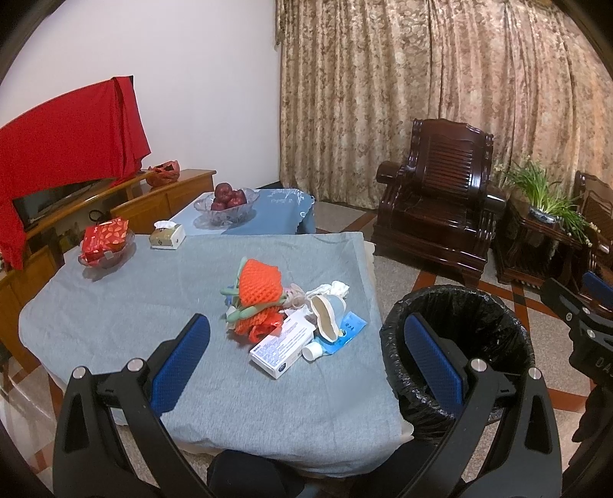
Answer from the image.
The vector from the tissue box at pixel x=167, y=236 to the grey-clothed table at pixel x=115, y=307 has a length of 0.31 m.
When point x=179, y=164 and the black-lined bin at pixel x=460, y=314 are compared by camera distance, the farther is point x=179, y=164.
In this image, the depth of point x=410, y=172 is roughly 1.71 m.
In camera coordinates, the grey-clothed table at pixel x=115, y=307 has a depth of 0.46 m.
Measured from the camera, the closer of the tissue box at pixel x=167, y=236 and the dark wooden armchair at pixel x=437, y=207 is the tissue box.
In camera coordinates, point x=298, y=129 has a depth of 2.41 m.
